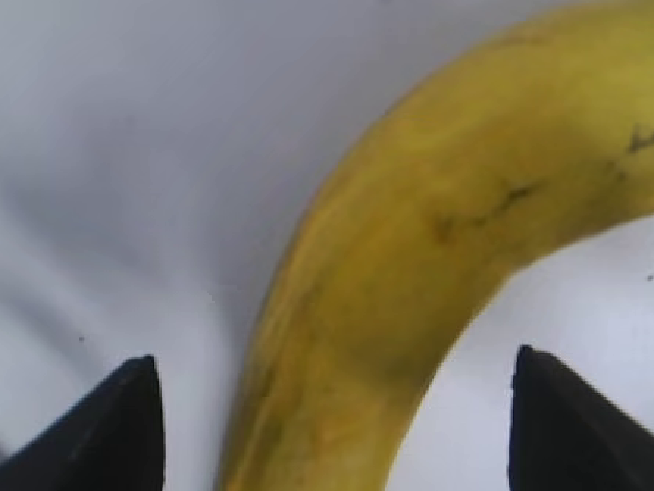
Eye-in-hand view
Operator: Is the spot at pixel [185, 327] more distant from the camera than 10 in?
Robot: Nope
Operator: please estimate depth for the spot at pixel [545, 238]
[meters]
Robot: Looks like 0.109 m.
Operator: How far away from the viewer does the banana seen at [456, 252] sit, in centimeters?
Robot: That's 11.0 cm.
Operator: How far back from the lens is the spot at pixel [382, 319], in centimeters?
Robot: I'd say 11.5 cm.
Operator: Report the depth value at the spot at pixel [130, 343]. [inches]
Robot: Somewhere near 6.7 in.
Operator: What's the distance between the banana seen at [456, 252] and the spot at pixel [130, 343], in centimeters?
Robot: 9.2 cm
